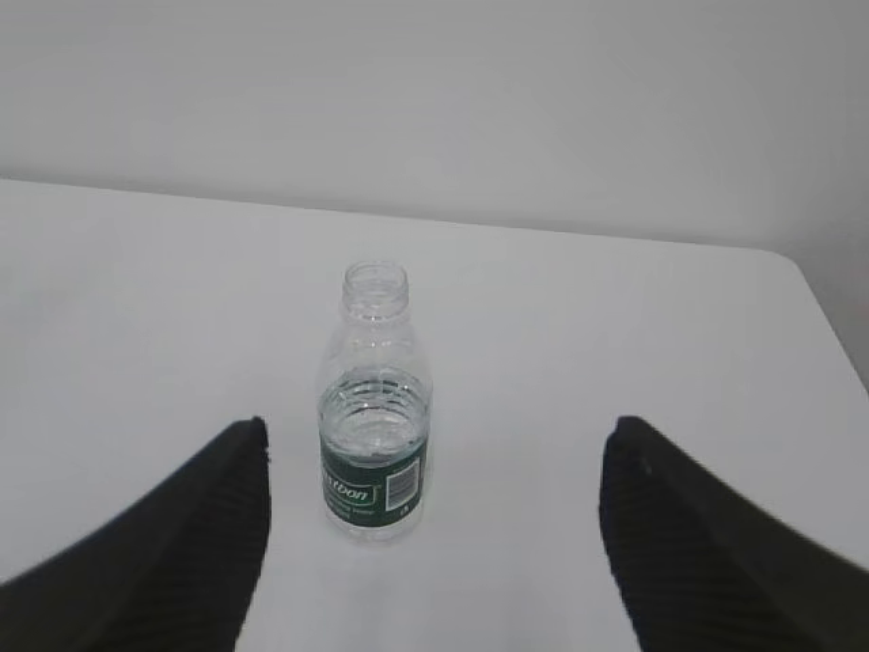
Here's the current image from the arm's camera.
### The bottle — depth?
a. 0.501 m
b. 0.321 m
b. 0.321 m

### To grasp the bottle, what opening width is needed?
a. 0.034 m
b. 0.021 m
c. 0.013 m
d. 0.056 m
d. 0.056 m

